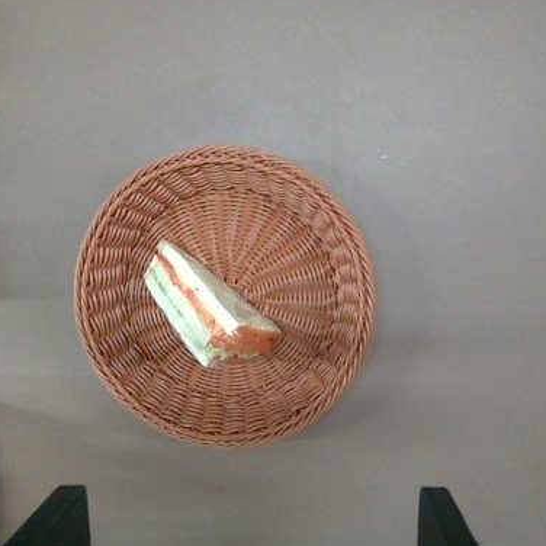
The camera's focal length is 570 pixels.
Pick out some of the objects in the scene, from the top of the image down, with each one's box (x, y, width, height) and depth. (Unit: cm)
1. brown wicker basket: [76, 145, 300, 301], 57.1 cm
2. sandwich: [144, 241, 138, 125], 48.2 cm

